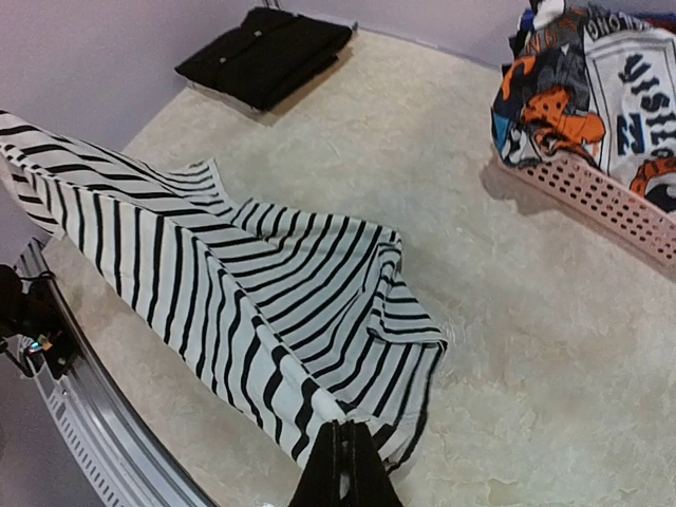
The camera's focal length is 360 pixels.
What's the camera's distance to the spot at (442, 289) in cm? 36.8
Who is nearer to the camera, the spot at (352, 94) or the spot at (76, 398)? spot at (76, 398)
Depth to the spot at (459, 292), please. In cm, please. 36.3
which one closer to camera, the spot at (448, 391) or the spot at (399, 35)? spot at (448, 391)
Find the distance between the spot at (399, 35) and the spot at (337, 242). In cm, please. 43.5
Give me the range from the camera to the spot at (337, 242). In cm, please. 40.2
